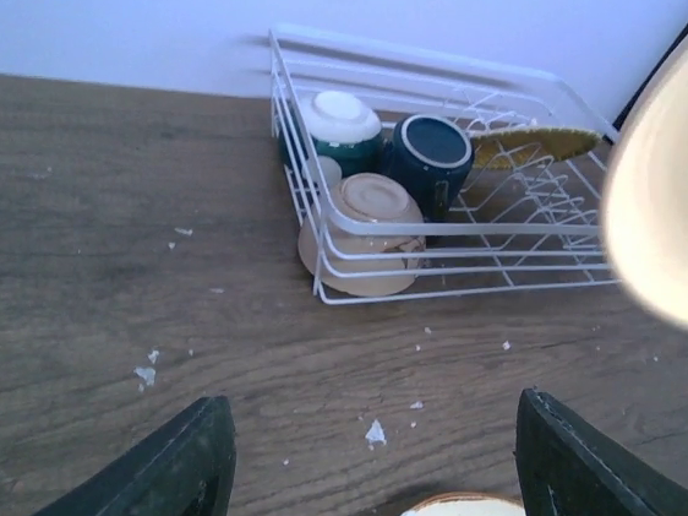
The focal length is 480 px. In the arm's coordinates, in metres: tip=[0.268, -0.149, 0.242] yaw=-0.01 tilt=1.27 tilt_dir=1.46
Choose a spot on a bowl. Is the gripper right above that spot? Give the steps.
Bowl: pixel (365, 195)
Going straight down, the gripper lands: below the picture
Offset right in the picture ≈ 0.039 m
Offset up in the picture ≈ 0.281 m
Picture right, in the arm's axes = (cos(yaw), sin(yaw)) = (cos(-0.01), sin(-0.01)) = (1.000, -0.010)
Picture up, in the arm's axes = (-sin(yaw), cos(yaw)) = (0.010, 1.000)
Move = offset right × picture right + offset up × picture up = 0.039 × (1.000, -0.010) + 0.281 × (0.010, 1.000) = (0.042, 0.281) m
Goal = tip + move = (0.268, -0.149) + (0.042, 0.281) = (0.310, 0.132) m
Distance to move = √(0.042² + 0.281²) = 0.284 m
Lined up (within 0.02 m)? 0.284 ≥ 0.02, so no
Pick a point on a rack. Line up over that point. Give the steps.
Rack: pixel (520, 231)
Going straight down, the gripper lands: below the picture
Offset right in the picture ≈ 0.160 m
Offset up in the picture ≈ 0.243 m
Picture right, in the arm's axes = (cos(yaw), sin(yaw)) = (cos(-0.01), sin(-0.01)) = (1.000, -0.010)
Picture up, in the arm's axes = (-sin(yaw), cos(yaw)) = (0.010, 1.000)
Move = offset right × picture right + offset up × picture up = 0.160 × (1.000, -0.010) + 0.243 × (0.010, 1.000) = (0.162, 0.241) m
Goal = tip + move = (0.268, -0.149) + (0.162, 0.241) = (0.430, 0.092) m
Distance to move = √(0.162² + 0.241²) = 0.290 m
Lined up to begin with (within 0.02 m)? 0.290 ≥ 0.02, so no
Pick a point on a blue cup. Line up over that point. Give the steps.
Blue cup: pixel (429, 157)
Going straight down, the gripper lands: below the picture
Offset right in the picture ≈ 0.093 m
Offset up in the picture ≈ 0.332 m
Picture right, in the arm's axes = (cos(yaw), sin(yaw)) = (cos(-0.01), sin(-0.01)) = (1.000, -0.010)
Picture up, in the arm's axes = (-sin(yaw), cos(yaw)) = (0.010, 1.000)
Move = offset right × picture right + offset up × picture up = 0.093 × (1.000, -0.010) + 0.332 × (0.010, 1.000) = (0.096, 0.331) m
Goal = tip + move = (0.268, -0.149) + (0.096, 0.331) = (0.364, 0.182) m
Distance to move = √(0.096² + 0.331²) = 0.345 m
Lined up to begin with (within 0.02 m)? 0.345 ≥ 0.02, so no
